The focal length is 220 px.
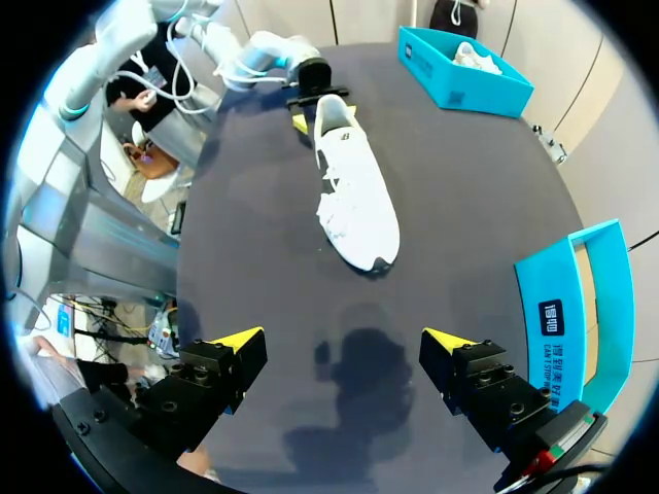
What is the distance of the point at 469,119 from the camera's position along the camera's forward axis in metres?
0.402

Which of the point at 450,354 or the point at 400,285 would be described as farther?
the point at 400,285

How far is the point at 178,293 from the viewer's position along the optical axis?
34.3 cm

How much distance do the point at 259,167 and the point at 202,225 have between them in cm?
17.4

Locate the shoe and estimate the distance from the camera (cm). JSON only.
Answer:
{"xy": [355, 185], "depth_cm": 28.3}

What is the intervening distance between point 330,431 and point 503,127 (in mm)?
782

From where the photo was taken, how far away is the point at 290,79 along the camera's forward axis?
0.371 meters

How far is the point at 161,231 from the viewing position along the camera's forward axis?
59.3 centimetres

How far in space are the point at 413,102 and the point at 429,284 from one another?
44.9 cm

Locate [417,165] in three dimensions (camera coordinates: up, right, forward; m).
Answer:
(0.167, 0.141, 0.370)

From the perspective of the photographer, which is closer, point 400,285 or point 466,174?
point 400,285

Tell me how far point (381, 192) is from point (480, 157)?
0.282 m

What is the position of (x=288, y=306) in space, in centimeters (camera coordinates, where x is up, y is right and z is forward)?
(-8.1, -8.3, 31.9)

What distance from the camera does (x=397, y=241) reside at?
28.6 cm

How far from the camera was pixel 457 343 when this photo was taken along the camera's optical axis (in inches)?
3.43

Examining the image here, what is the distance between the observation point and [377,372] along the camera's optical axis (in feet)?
0.911

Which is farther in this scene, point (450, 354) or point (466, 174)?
point (466, 174)

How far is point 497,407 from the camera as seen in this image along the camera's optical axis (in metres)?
0.042
